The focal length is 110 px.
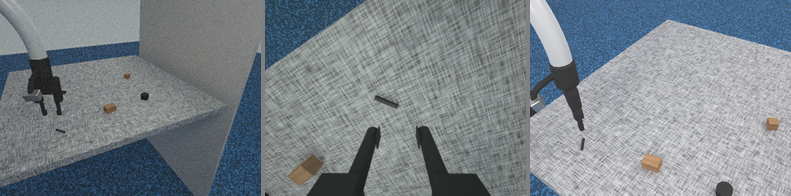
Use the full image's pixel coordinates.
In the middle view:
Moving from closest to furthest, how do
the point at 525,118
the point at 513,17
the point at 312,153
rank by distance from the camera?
1. the point at 513,17
2. the point at 525,118
3. the point at 312,153

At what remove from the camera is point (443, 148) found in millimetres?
187

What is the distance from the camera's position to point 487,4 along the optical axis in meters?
0.126

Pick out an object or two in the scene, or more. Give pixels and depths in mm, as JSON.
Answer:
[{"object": "block", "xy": [305, 170], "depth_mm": 184}]

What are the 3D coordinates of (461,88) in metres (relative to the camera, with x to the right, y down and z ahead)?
(0.097, -0.014, 0.156)

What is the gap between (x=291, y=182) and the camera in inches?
9.16

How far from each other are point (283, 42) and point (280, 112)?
1107 millimetres

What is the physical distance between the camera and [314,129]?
0.622 feet

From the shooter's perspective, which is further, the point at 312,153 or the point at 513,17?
the point at 312,153

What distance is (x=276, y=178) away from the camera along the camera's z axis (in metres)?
0.231

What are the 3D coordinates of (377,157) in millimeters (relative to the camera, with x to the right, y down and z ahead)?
(-33, 111, 200)

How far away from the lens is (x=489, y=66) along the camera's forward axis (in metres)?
0.145

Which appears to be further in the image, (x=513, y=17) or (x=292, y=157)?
(x=292, y=157)

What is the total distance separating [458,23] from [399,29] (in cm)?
7.3

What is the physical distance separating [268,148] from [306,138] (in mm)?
89

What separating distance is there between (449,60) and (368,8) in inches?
4.94

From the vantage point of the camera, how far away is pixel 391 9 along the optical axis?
5.22 inches

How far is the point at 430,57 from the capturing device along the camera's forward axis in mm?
146
